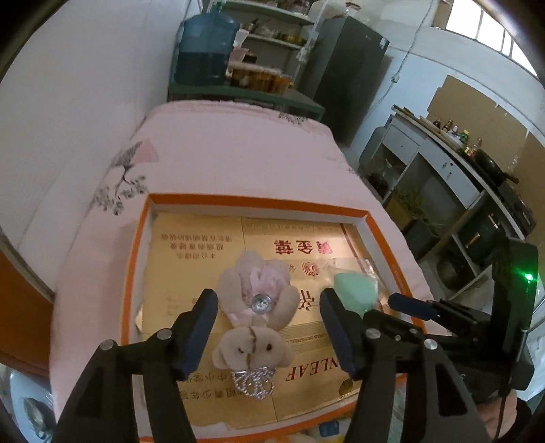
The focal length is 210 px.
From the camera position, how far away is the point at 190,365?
6.7 centimetres

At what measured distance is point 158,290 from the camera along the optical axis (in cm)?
16.6

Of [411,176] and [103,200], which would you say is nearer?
[103,200]

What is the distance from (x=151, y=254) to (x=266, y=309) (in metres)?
0.127

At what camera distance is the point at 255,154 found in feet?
1.234

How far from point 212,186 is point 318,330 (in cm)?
22.8

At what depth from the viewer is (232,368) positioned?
12.3cm

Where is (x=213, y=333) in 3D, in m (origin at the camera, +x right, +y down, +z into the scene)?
(-0.048, 0.080, 0.158)

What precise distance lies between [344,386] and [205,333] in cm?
15.4

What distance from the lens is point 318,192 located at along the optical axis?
351 mm

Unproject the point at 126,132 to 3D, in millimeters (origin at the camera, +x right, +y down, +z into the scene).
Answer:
(-316, -231, 334)

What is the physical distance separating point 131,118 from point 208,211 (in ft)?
1.217

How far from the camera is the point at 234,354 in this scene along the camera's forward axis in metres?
0.127

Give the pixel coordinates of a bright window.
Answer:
(491, 34)

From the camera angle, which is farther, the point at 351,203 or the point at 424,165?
the point at 424,165

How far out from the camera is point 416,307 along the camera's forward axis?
17.1 centimetres

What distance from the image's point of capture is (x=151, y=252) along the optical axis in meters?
0.187

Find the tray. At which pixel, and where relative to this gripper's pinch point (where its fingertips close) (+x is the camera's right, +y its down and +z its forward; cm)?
[136,258], offset (-11.8, -1.6, 2.7)
